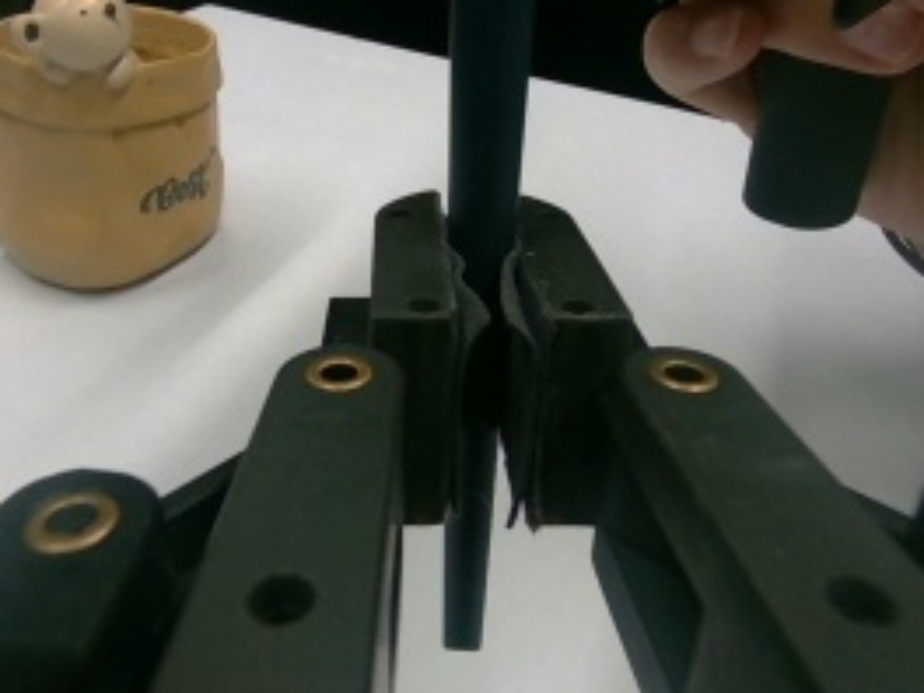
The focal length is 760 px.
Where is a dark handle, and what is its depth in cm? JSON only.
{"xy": [824, 103], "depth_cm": 15.2}
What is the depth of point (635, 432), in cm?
7.1
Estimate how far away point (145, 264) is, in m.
0.27
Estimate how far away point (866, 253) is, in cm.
35.6
